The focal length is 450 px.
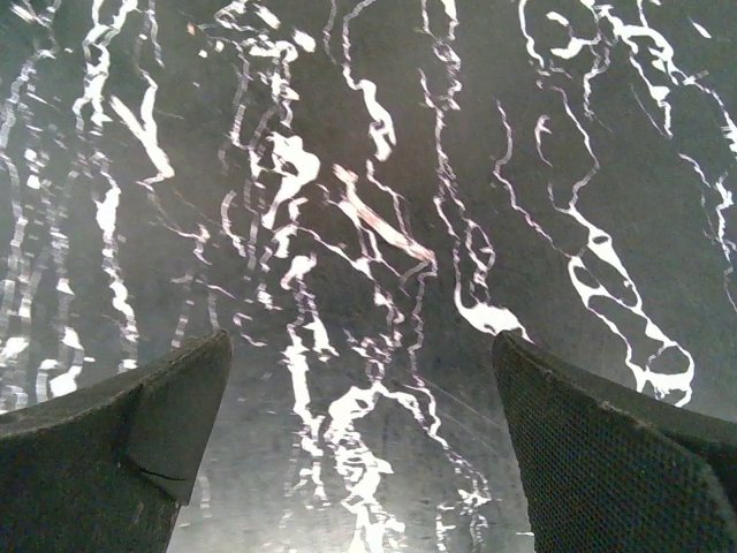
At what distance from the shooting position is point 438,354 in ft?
0.721

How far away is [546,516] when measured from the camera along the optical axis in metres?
0.106

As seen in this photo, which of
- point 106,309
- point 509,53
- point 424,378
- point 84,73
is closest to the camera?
point 424,378

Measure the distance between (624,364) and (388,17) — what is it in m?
0.231

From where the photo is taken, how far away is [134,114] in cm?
29.5

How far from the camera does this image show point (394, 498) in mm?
210

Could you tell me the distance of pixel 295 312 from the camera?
9.45 inches

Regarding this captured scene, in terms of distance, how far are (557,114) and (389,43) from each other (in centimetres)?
10.6

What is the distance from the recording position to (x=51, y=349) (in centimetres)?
26.9

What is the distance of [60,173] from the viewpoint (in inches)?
11.71

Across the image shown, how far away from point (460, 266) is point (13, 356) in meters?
0.273

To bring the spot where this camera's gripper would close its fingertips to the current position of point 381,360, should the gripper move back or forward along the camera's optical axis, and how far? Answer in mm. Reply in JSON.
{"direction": "forward", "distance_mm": 76}

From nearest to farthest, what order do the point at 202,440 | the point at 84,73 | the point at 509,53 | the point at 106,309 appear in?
the point at 202,440 → the point at 509,53 → the point at 106,309 → the point at 84,73

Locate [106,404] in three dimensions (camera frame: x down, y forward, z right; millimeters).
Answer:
(23, 82, -48)

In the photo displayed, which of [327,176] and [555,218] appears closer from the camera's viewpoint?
[555,218]

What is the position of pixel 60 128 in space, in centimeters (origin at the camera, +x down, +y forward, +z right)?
(-10.5, 30.6, -21.2)

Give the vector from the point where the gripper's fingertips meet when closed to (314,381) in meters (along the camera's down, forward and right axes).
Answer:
(0.031, 0.081, -0.025)

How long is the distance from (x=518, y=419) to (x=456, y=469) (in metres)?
0.095

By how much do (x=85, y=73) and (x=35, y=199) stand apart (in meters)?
0.096

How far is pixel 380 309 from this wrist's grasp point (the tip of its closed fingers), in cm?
8.2

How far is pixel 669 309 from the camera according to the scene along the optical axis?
0.663ft

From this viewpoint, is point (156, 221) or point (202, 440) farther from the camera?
point (156, 221)

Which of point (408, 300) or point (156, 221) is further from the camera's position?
point (156, 221)

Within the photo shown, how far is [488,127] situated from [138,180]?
0.214m

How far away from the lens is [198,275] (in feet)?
0.846

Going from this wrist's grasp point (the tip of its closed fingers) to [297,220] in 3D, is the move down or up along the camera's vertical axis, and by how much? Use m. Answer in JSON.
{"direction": "up", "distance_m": 0.053}

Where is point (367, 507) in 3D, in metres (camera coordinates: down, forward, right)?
(0.106, 0.211, -0.001)
